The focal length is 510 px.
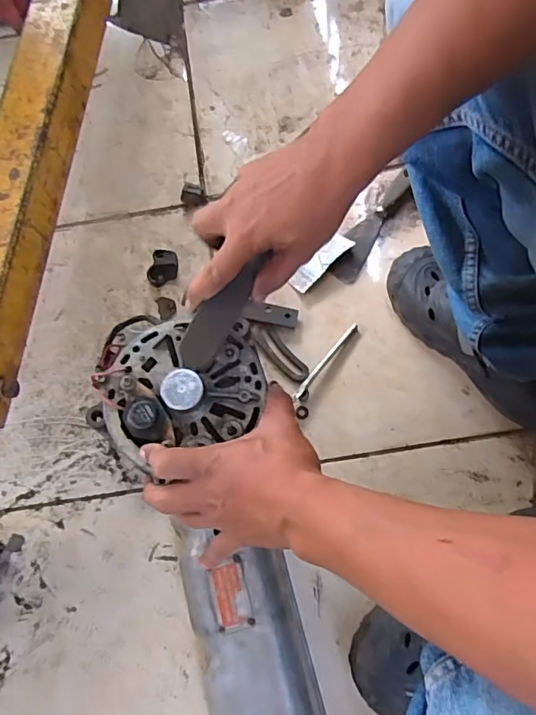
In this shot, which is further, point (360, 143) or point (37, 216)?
point (37, 216)

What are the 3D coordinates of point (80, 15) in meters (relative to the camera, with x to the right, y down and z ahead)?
(-0.245, -0.447, 0.674)

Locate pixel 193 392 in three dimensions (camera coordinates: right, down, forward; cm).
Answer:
(-6.0, 2.8, 41.7)

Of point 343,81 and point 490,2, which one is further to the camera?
point 343,81

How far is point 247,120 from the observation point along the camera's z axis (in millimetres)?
821

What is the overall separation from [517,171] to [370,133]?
0.402ft

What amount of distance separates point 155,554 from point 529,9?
61.3 cm

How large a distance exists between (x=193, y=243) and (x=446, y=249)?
1.284ft

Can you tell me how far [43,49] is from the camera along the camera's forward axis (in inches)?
25.72

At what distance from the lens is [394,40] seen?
293 mm

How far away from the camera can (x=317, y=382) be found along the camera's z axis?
667 mm

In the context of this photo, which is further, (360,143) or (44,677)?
(44,677)

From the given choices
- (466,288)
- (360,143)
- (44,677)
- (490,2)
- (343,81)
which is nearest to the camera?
(490,2)

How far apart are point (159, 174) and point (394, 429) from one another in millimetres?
516

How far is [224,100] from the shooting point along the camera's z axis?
32.65 inches

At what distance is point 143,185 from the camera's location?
0.794 metres

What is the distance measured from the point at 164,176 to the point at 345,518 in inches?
25.66

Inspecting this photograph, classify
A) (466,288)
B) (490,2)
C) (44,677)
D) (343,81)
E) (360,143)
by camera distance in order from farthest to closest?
(343,81) → (44,677) → (466,288) → (360,143) → (490,2)

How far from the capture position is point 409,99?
304 millimetres

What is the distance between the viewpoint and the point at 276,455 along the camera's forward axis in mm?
364

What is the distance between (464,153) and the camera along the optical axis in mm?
400

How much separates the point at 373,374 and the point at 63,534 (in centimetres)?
43.7

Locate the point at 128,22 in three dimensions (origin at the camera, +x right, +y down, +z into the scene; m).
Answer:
(-0.243, -0.581, 0.894)
